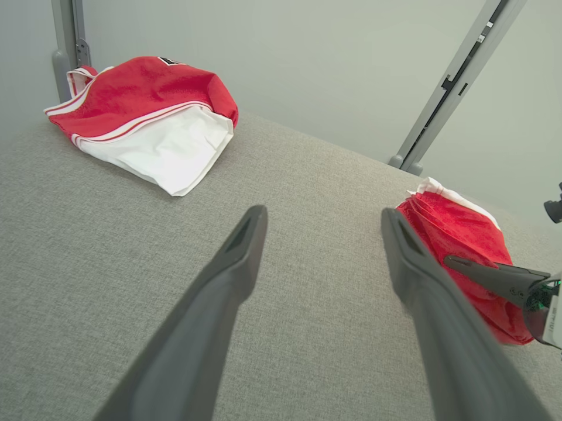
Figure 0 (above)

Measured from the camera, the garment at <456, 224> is 284 mm away.
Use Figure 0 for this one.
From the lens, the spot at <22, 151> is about 315 mm away.
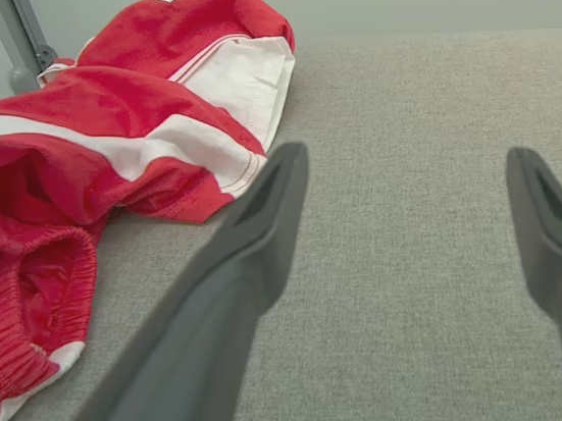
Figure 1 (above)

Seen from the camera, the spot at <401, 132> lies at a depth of 332 mm.
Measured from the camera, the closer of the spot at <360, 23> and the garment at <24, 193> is the garment at <24, 193>.
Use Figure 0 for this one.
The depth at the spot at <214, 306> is 71 mm.
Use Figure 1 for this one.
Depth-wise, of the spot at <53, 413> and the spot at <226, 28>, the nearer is the spot at <53, 413>.
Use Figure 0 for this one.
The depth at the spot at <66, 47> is 733 mm.
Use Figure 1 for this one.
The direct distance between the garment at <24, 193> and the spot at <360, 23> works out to 701 mm.
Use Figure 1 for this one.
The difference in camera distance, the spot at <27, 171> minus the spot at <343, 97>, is -114 mm.
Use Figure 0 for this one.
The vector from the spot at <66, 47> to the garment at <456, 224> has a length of 944 mm.
